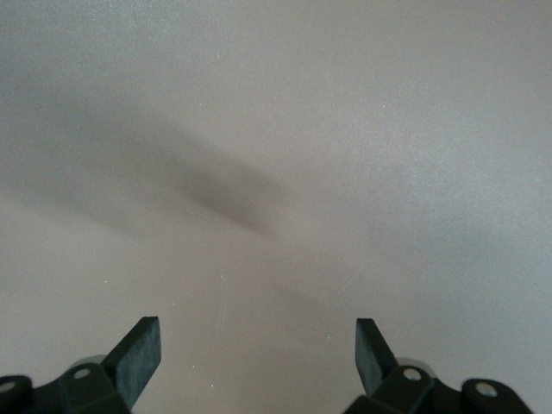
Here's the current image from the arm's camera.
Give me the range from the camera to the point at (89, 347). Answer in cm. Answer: I'd say 26.8cm.
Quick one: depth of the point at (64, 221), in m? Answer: It's roughly 0.234m from the lens.
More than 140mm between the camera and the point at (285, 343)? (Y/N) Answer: Y
